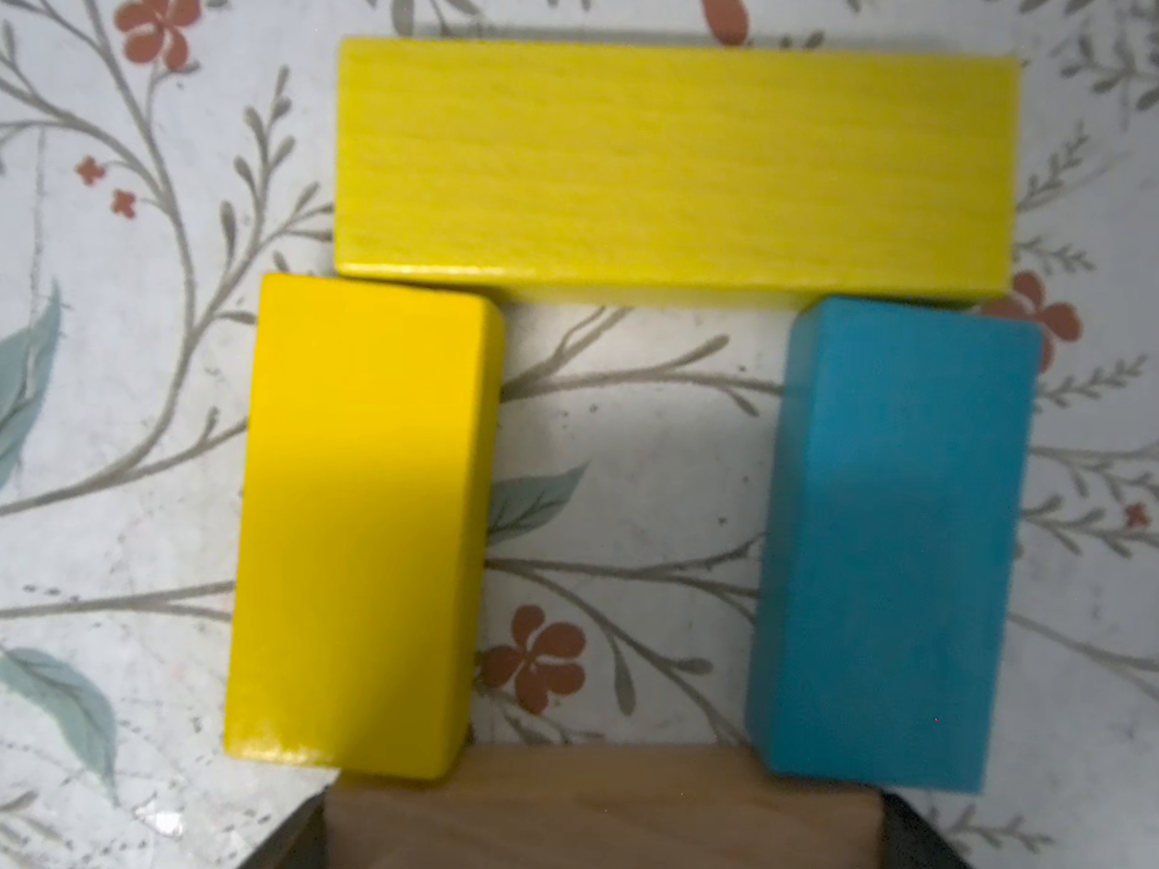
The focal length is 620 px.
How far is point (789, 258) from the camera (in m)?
0.082
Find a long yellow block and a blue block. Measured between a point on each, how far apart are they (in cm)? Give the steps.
Long yellow block: pixel (671, 160), depth ≈ 8.1 cm
Blue block: pixel (892, 547), depth ≈ 8.3 cm
Offset across the image ≈ 5.6 cm
Depth offset = 8.3 - 8.1 = 0.2 cm
Straight-line distance = sqrt(offset across the image^2 + depth offset^2) = sqrt(5.6^2 + 0.2^2) = 5.6 cm
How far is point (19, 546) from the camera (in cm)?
9.6
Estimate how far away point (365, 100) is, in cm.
8.0
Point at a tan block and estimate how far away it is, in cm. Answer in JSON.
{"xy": [602, 865], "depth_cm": 8.2}
